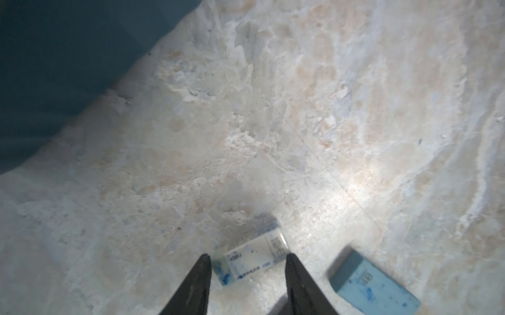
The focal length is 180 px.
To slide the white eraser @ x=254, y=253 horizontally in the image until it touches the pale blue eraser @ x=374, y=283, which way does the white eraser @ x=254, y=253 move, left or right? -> right
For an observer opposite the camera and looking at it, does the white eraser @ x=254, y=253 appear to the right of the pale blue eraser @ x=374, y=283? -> yes
